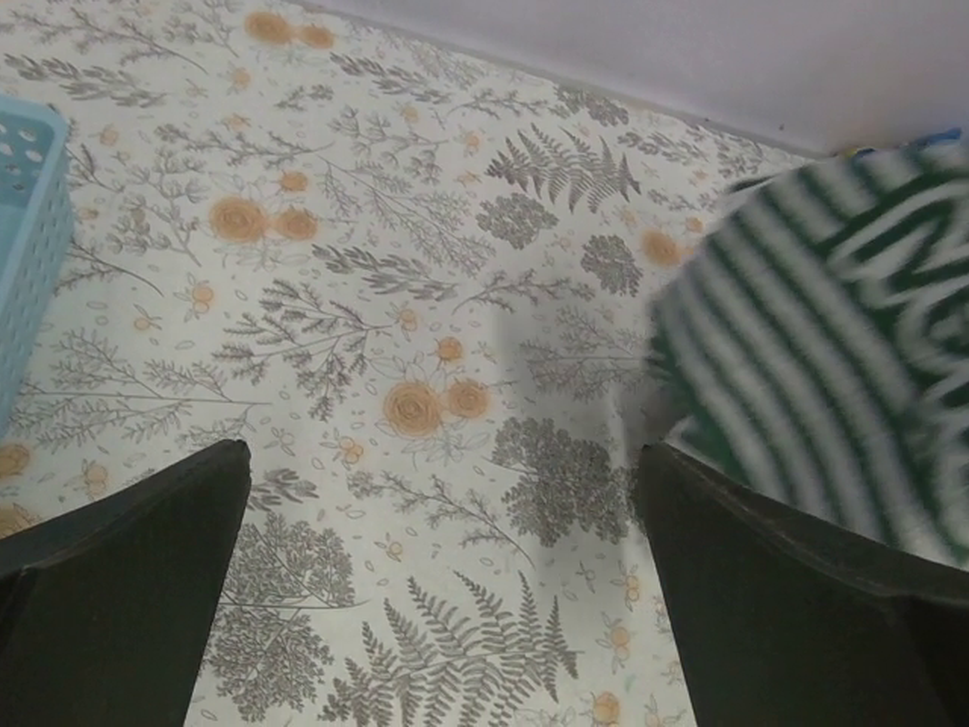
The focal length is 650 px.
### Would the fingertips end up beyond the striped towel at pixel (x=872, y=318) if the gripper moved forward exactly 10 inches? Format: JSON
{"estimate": true}

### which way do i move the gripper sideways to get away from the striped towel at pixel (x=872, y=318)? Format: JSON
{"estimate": "left"}

